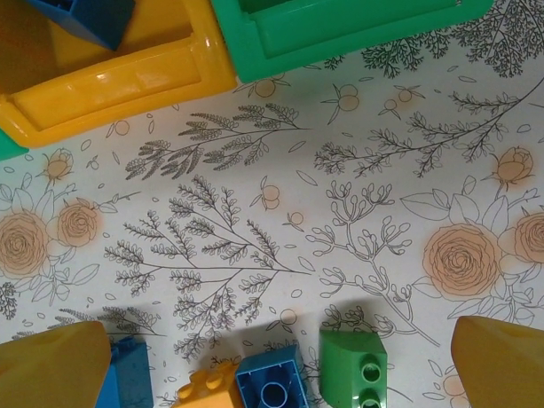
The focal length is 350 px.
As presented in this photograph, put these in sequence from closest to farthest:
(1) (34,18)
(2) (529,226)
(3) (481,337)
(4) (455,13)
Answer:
(3) (481,337) → (4) (455,13) → (2) (529,226) → (1) (34,18)

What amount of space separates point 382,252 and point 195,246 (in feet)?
0.344

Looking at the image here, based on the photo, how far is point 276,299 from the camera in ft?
0.635

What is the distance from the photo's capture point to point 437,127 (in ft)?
0.606

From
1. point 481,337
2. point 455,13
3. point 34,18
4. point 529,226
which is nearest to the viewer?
point 481,337

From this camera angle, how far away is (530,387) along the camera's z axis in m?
0.066

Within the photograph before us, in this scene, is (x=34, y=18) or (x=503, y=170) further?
(x=34, y=18)

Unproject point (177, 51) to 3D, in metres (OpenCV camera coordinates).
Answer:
(-0.043, -0.070, 0.158)

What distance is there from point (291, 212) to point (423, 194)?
72 millimetres

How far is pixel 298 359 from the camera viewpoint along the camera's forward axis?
17.9 centimetres

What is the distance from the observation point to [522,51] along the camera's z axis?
7.08 inches

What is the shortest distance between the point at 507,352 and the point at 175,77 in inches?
6.42

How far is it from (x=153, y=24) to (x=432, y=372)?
251 millimetres

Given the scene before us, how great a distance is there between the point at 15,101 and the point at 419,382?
0.249 metres

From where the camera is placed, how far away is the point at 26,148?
187 mm

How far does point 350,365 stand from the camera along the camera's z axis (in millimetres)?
158

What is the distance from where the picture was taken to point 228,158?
0.657ft

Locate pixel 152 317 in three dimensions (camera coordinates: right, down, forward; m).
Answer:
(-0.070, 0.066, 0.203)

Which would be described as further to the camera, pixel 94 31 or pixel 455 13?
pixel 94 31

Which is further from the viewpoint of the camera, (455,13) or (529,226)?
(529,226)

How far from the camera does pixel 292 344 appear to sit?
0.191 meters

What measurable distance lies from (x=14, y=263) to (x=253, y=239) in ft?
0.504

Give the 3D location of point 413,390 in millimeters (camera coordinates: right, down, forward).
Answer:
(75, 99, 181)
